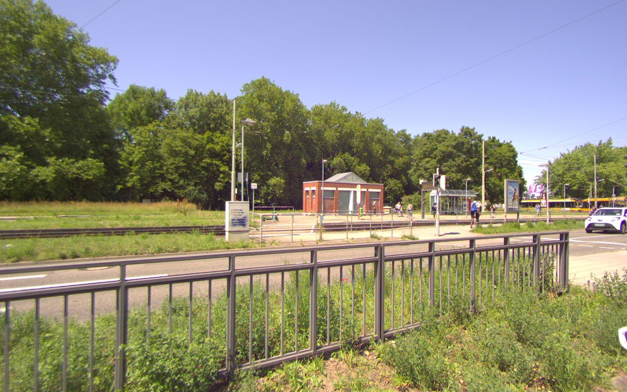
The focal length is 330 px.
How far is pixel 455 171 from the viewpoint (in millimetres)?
59790

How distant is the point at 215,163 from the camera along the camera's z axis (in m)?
51.1

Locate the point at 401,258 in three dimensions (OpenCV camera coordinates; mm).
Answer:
(2390, 1628, 8999)

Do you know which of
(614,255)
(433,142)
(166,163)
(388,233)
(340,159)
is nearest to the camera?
(614,255)

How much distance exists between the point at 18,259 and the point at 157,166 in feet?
137

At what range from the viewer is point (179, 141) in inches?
1872

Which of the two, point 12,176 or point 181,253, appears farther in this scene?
point 12,176

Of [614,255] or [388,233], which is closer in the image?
[614,255]

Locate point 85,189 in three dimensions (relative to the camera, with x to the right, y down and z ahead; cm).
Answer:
(-2651, -71, 3856)

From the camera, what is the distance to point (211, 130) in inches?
2421

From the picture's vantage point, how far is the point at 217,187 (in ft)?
171

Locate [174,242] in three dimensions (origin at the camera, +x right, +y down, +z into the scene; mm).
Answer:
(-4224, 1358, 10079)

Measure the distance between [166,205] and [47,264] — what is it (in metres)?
30.4

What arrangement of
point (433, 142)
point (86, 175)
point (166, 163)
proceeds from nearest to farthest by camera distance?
point (86, 175), point (166, 163), point (433, 142)

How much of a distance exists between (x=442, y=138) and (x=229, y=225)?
6292 centimetres

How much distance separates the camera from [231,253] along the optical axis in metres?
10.2

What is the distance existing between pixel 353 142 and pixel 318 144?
7.78 metres

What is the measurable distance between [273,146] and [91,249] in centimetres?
5881

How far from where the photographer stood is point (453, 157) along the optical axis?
196 feet

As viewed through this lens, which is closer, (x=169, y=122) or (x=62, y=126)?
(x=62, y=126)

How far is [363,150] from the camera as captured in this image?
2743 inches

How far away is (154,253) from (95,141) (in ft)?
131

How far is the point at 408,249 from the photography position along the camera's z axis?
11.1 metres
